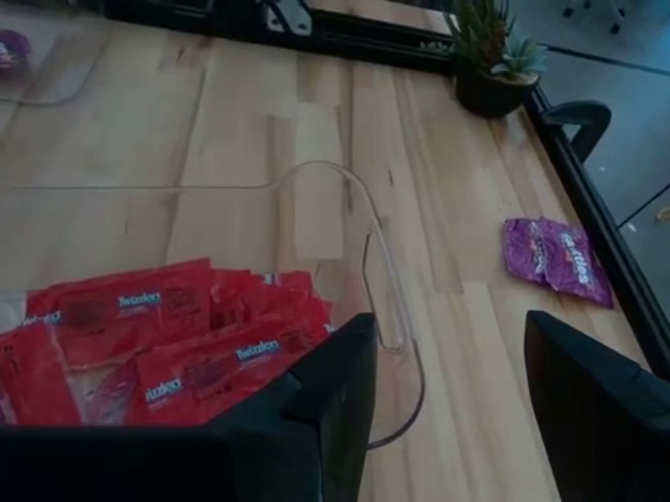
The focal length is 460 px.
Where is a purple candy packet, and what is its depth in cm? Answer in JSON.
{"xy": [550, 257], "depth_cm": 41.5}
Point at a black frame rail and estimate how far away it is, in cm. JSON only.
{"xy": [348, 36], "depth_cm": 56.1}
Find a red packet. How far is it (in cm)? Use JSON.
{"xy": [116, 314], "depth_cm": 27.5}
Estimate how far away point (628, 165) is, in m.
2.313
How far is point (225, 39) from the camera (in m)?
0.516
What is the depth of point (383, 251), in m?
0.383
